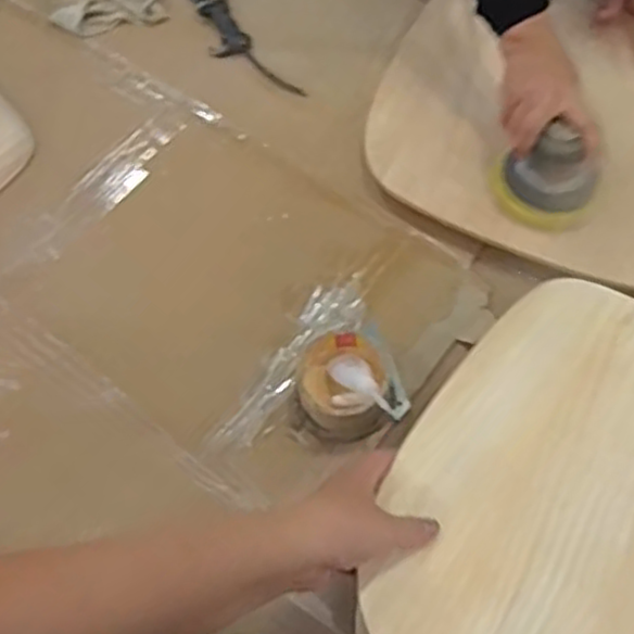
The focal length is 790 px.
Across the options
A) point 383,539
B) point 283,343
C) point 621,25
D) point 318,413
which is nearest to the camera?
point 383,539

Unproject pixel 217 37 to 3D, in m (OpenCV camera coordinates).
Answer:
(-0.127, -0.358, 0.989)

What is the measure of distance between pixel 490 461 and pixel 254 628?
0.24m

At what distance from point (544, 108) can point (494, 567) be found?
42.3 cm

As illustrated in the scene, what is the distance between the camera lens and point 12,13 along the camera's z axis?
107.5cm

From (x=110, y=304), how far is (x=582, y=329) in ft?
1.51

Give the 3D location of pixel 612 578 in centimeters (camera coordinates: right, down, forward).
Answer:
(20.9, 18.3, 56.5)

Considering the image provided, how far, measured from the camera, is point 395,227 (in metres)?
0.83

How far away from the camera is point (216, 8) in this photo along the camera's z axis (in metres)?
1.00

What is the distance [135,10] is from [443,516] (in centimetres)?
78.8

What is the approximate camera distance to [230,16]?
39.38 inches

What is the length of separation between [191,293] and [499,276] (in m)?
0.32

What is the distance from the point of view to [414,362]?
2.527ft

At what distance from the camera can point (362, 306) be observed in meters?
0.80

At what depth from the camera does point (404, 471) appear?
1.982 feet

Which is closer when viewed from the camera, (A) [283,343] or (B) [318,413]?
(B) [318,413]

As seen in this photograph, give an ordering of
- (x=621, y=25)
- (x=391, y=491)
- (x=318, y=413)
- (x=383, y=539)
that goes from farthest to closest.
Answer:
(x=621, y=25) > (x=318, y=413) > (x=391, y=491) > (x=383, y=539)

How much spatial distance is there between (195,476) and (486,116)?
49.3 centimetres

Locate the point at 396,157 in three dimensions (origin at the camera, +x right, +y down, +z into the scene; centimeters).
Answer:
(8.8, -17.5, 85.3)

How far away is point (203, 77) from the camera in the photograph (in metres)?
0.97

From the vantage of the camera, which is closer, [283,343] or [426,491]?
[426,491]

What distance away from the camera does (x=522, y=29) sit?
76.0 centimetres

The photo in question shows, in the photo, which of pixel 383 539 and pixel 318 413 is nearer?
pixel 383 539
